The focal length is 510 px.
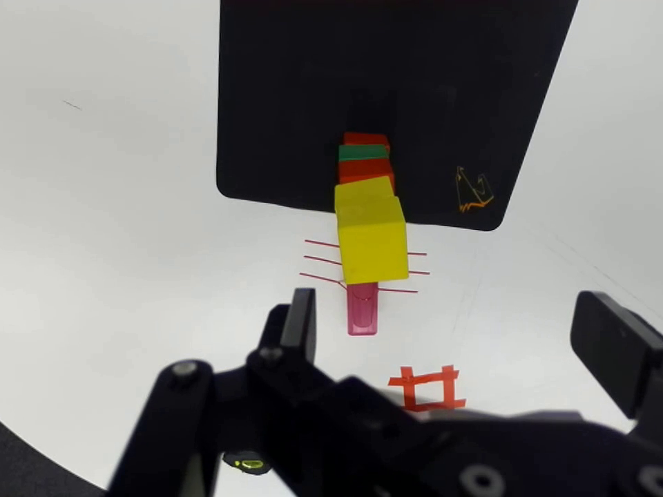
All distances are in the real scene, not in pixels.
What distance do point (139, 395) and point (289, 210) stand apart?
0.39 m

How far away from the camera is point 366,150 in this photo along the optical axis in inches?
20.05

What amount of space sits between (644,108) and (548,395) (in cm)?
44.1

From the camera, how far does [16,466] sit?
2097 mm

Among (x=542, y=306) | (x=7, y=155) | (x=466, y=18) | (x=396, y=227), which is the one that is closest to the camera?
(x=396, y=227)

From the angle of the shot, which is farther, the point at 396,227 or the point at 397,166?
the point at 397,166

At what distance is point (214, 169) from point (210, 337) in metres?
0.25

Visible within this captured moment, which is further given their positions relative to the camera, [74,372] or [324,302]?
[74,372]

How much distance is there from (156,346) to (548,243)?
1.837ft

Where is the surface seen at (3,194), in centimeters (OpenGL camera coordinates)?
(-39.3, 6.5, -62.8)

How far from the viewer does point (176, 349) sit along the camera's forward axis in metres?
0.74

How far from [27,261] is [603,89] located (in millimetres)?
734

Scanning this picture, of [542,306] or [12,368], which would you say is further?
[12,368]

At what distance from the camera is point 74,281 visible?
68.4 cm

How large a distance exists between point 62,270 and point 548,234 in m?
0.63

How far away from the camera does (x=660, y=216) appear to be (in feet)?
2.06

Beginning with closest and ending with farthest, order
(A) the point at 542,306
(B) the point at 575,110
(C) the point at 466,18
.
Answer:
(C) the point at 466,18 < (B) the point at 575,110 < (A) the point at 542,306

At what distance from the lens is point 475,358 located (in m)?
0.74

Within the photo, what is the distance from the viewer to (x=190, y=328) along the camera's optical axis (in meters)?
0.72

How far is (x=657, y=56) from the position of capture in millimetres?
538

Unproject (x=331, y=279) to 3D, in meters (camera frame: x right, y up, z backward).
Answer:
(0.000, -0.042, -0.679)

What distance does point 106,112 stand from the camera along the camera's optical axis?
1.901ft

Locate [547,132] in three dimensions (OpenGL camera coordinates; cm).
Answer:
(25.3, 13.6, -58.0)
